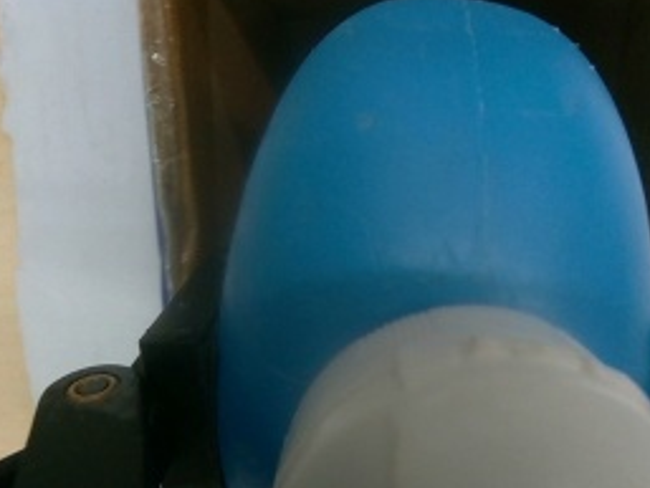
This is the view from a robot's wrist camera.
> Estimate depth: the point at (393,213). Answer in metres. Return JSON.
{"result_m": 0.068}
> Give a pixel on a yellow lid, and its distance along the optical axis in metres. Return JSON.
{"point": null, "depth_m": null}
